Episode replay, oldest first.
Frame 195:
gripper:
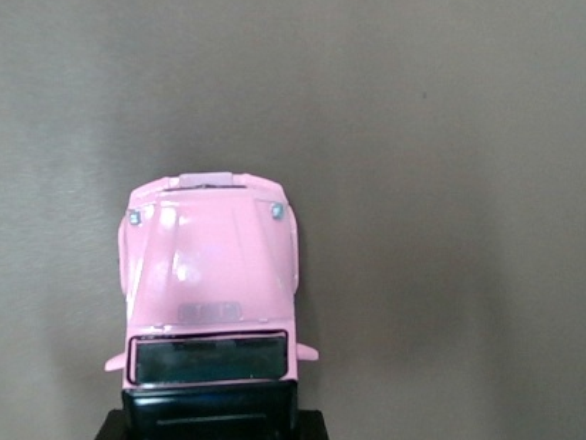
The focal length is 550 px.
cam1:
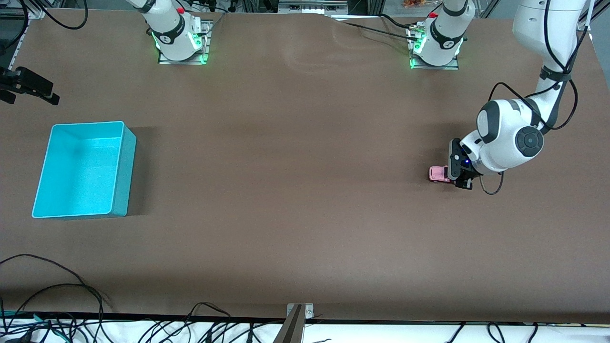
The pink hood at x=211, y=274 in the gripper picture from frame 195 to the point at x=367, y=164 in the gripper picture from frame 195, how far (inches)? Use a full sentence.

Between the pink hood at x=211, y=274 in the gripper picture from frame 195 and the point at x=367, y=164 in the gripper picture from frame 195, the distance is 2.9 inches.

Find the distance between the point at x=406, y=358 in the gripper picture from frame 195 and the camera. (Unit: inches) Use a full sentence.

Relative to the camera, the point at x=406, y=358 in the gripper picture from frame 195 sits at a depth of 7.7 inches.

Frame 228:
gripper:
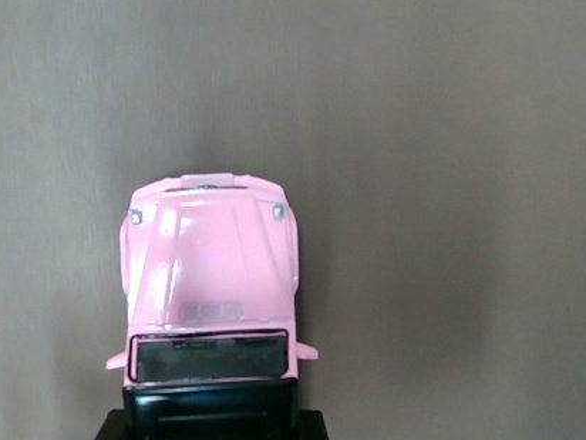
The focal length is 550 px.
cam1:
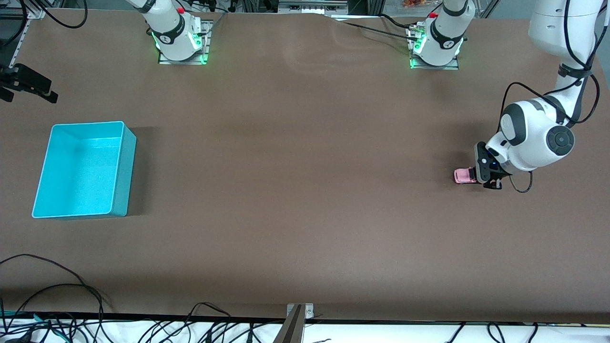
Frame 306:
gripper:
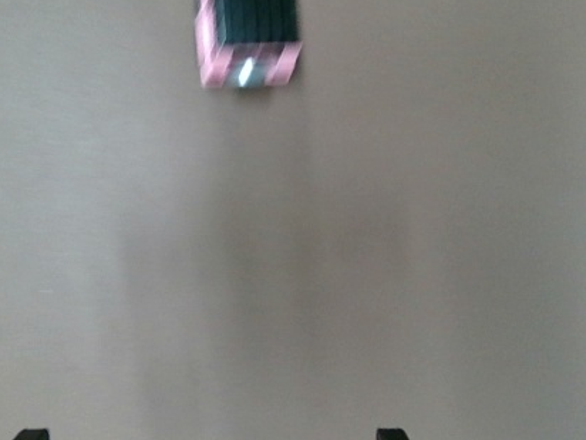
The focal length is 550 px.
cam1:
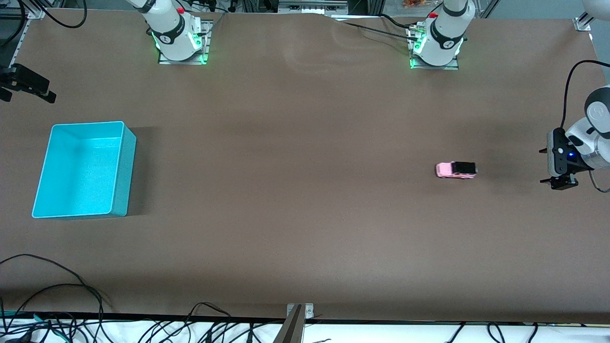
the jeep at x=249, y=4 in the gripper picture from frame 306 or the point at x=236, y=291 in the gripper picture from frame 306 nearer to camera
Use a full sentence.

Of the jeep at x=249, y=4 in the gripper picture from frame 306 and the point at x=236, y=291 in the gripper picture from frame 306, the shallower in depth is the jeep at x=249, y=4 in the gripper picture from frame 306.

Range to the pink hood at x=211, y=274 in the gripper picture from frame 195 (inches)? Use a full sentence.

The scene depth at the pink hood at x=211, y=274 in the gripper picture from frame 195 is 5.7 inches.

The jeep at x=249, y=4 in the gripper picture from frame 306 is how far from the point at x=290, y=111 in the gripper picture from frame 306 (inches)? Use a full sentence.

The 3D distance between the point at x=290, y=111 in the gripper picture from frame 306 and the jeep at x=249, y=4 in the gripper picture from frame 306 comes to 2.6 inches.

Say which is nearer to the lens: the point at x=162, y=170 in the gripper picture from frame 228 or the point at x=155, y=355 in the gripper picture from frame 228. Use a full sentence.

Out of the point at x=162, y=170 in the gripper picture from frame 228 and the point at x=155, y=355 in the gripper picture from frame 228, closest to the camera is the point at x=155, y=355 in the gripper picture from frame 228.

